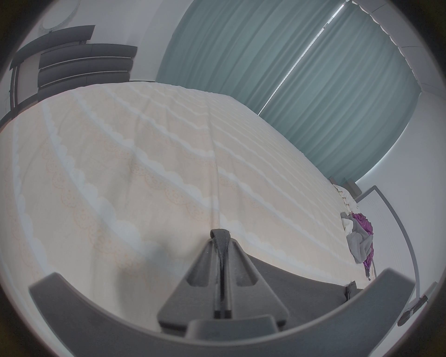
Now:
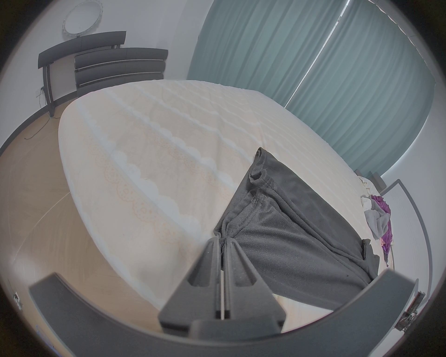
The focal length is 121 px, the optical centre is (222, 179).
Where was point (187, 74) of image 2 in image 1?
[157, 73]
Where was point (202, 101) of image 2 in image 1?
[125, 117]
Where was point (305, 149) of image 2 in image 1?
[284, 177]
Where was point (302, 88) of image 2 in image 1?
[278, 94]
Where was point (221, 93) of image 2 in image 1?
[171, 98]
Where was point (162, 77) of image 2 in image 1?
[128, 77]
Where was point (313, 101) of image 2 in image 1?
[289, 108]
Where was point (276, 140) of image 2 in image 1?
[243, 179]
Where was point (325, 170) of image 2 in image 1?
[308, 203]
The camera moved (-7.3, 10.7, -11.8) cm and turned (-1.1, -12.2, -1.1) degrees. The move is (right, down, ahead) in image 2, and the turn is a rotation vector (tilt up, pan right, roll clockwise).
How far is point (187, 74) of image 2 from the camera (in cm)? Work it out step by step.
In image 1: (157, 73)
Lens distortion: too large to triangulate
Depth by eye: about 161.0 cm
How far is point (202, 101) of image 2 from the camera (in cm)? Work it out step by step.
In image 1: (125, 117)
Lens distortion: too large to triangulate
Depth by eye: about 30.7 cm
